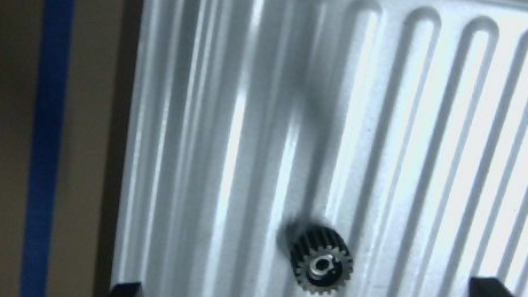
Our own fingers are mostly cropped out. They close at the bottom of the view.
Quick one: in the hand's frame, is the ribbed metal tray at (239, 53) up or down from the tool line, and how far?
Go 2.8in up.
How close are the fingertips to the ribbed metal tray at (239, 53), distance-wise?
About 3.0in from the ribbed metal tray at (239, 53).
